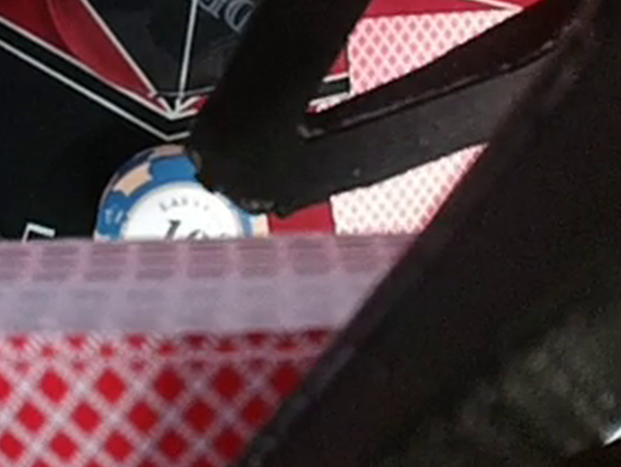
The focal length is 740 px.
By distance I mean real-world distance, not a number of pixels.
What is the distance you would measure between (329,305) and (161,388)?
0.041 ft

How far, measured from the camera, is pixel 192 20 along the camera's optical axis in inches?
6.46

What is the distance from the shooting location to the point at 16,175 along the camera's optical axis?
17.2 centimetres

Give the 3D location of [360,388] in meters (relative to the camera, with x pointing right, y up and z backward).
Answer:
(0.003, -0.009, -0.041)

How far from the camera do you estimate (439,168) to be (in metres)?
0.198

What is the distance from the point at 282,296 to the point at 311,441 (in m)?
0.011

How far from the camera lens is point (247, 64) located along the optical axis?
0.092m

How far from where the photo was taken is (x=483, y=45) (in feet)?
0.344

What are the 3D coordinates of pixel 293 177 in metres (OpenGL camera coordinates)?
(-0.002, 0.008, -0.103)

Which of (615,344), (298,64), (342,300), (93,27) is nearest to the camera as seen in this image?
(615,344)

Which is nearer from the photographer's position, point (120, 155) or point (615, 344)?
point (615, 344)

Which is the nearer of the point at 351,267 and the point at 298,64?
the point at 351,267

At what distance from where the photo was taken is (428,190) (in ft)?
0.653

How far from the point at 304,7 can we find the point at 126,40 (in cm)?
8.7

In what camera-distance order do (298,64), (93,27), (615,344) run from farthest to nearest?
(93,27)
(298,64)
(615,344)

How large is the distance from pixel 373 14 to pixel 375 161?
0.287 feet

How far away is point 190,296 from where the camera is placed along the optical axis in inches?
2.00

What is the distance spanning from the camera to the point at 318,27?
9.0cm

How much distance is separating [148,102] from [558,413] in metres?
0.154

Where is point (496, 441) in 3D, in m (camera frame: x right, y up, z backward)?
(0.010, -0.011, -0.036)

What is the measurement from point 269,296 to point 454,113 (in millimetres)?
59

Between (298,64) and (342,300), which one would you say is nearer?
(342,300)

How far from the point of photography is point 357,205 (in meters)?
0.196
